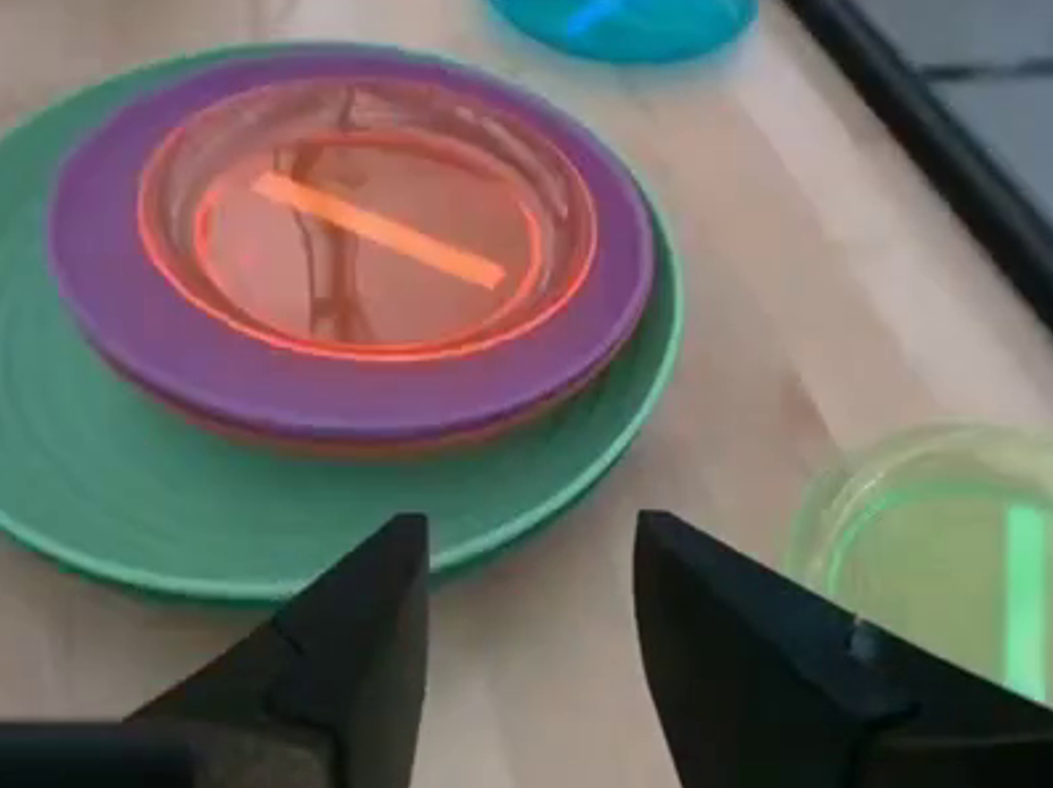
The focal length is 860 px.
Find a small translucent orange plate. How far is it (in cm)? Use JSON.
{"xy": [362, 218], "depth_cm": 30.3}
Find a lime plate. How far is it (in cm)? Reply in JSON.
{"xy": [1014, 566], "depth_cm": 27.4}
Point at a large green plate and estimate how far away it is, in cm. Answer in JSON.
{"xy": [17, 420], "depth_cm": 26.1}
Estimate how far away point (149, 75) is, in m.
0.336
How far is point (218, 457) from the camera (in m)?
0.266
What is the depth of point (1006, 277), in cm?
35.7
